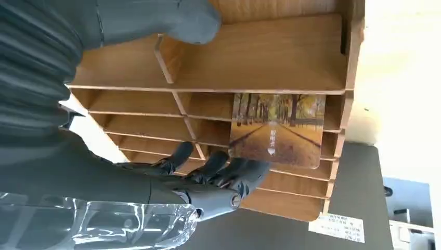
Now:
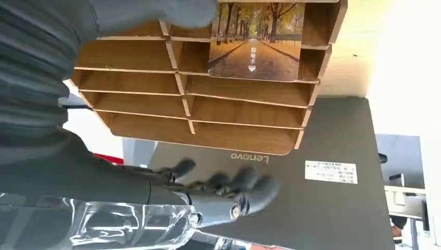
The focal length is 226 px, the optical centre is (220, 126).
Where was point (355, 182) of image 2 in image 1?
[362, 241]
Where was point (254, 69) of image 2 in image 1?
[273, 152]
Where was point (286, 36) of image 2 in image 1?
[307, 121]
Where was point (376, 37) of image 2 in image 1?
[390, 97]
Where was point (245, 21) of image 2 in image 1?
[265, 103]
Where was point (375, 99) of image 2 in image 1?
[384, 148]
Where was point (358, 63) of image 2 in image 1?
[369, 116]
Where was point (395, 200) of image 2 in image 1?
[400, 236]
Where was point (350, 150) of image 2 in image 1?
[358, 203]
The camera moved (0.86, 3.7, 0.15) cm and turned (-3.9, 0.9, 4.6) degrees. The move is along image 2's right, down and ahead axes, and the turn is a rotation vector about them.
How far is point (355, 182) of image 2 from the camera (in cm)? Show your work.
Same point in image 1: (362, 241)
Lens distortion: small
With the camera's turn undone = (362, 241) rotated by (3.9, -0.9, -4.6) degrees = (361, 210)
Parallax in y = 210 − 182 = 28 px
Pixels from centre = 210 − 126 = 84 px
Depth = (focal length × move down − pixels from centre × move ahead) ÷ parallax = (226 × 3.7 − 84 × 0.15) ÷ 28 = (836.2 − 12.6) ÷ 28 = 823.6 ÷ 28 = 29.4 cm
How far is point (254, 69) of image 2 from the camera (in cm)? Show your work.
Same point in image 1: (273, 152)
Lens distortion: small
With the camera's turn undone = (273, 152) rotated by (3.9, -0.9, -4.6) degrees = (270, 132)
Parallax in y = 132 − 69 = 63 px
Pixels from centre = 132 − 126 = 6 px
Depth = (focal length × move down − pixels from centre × move ahead) ÷ parallax = (226 × 3.7 − 6 × 0.15) ÷ 63 = (836.2 − 0.9) ÷ 63 = 835.3 ÷ 63 = 13.3 cm
